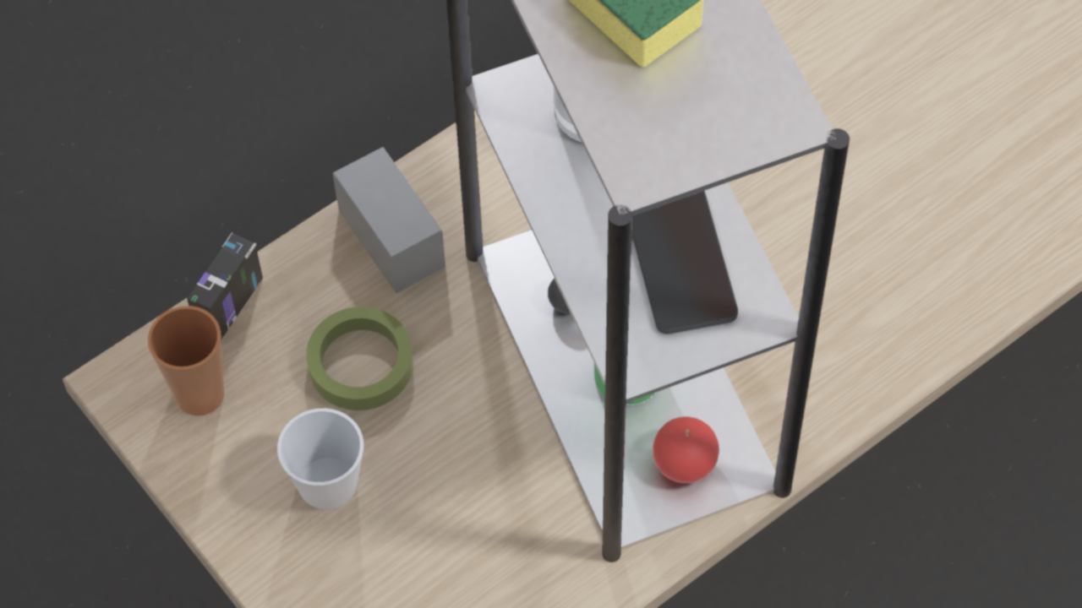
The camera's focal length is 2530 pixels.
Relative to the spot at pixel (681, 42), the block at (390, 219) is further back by 0.55 m.
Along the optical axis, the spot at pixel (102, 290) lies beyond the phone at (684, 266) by 1.07 m.
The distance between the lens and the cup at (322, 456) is 2.41 m.
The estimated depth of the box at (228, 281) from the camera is 2.44 m.
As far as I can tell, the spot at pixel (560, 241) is 2.18 m from the camera.
